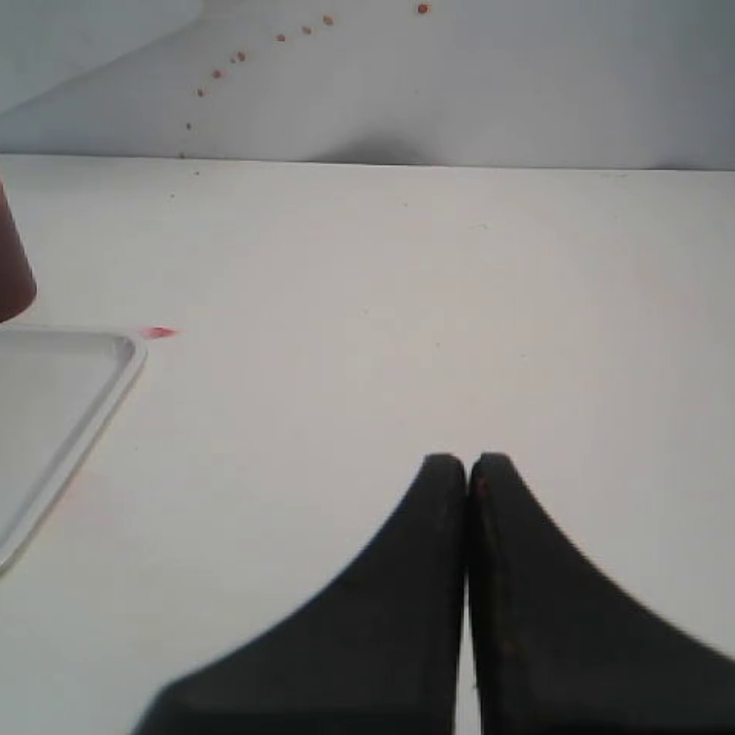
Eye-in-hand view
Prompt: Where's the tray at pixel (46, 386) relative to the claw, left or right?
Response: left

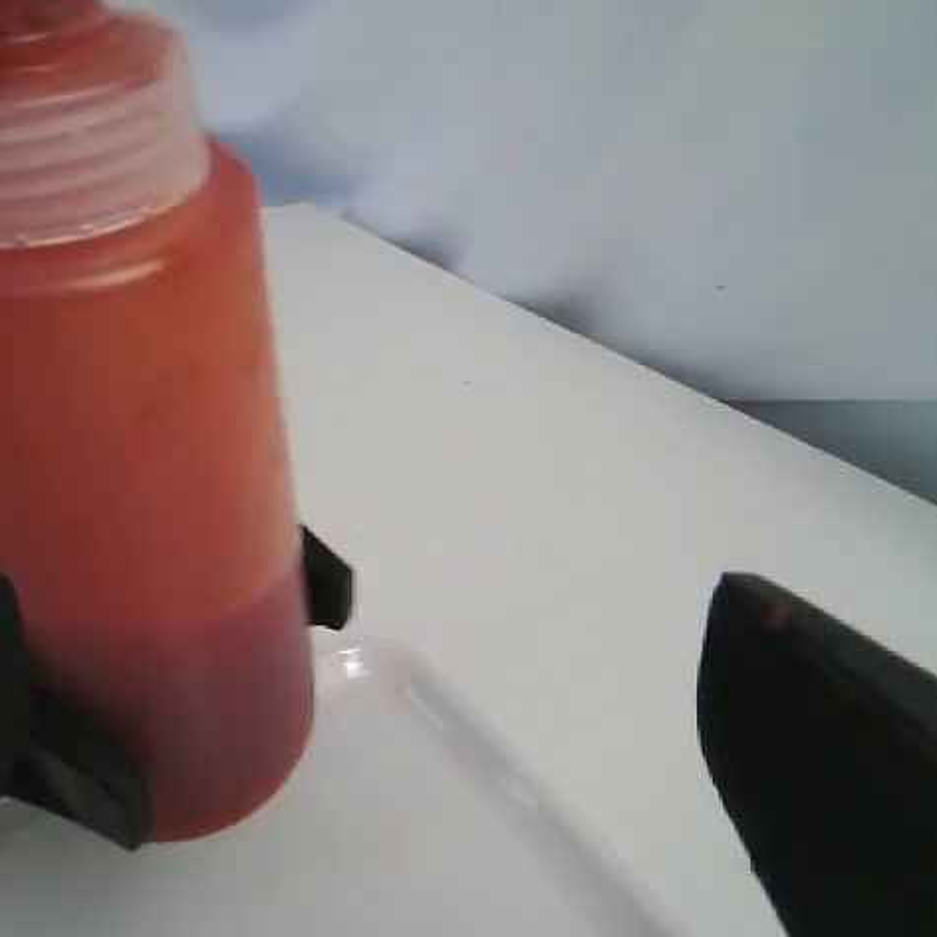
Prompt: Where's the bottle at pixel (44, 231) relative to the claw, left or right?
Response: left

